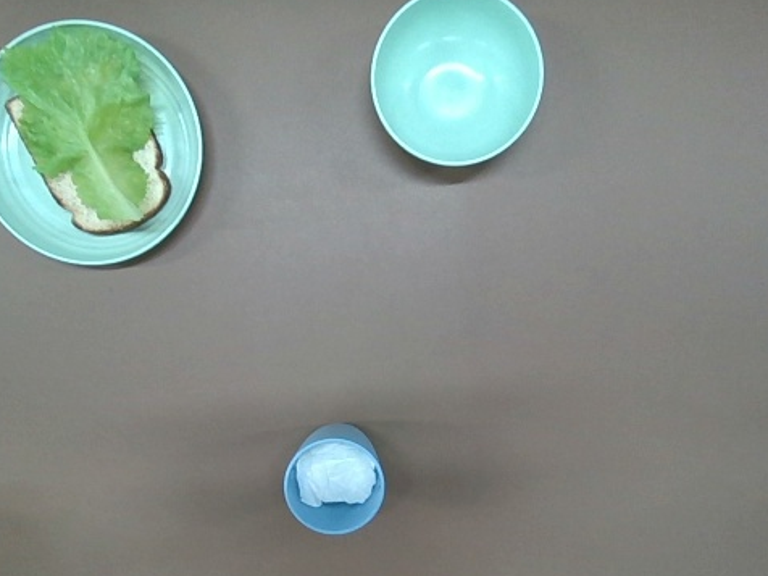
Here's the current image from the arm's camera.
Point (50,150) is 0.026 metres above the table.
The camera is 0.572 metres above the table.
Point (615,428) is 0.000 metres above the table.
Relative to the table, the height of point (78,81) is 0.029 metres.
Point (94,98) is 0.031 metres above the table.
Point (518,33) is 0.040 metres above the table.
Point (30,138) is 0.022 metres above the table.
